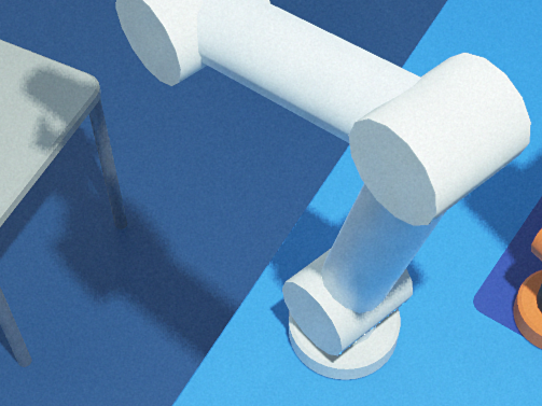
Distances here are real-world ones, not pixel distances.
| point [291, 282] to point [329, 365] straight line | 0.12 m |
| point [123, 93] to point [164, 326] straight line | 0.67 m |
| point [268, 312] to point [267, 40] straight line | 0.45 m |
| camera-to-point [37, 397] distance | 2.09 m |
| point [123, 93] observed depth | 2.57 m |
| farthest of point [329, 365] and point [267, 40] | Point [329, 365] |
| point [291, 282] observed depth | 1.13 m |
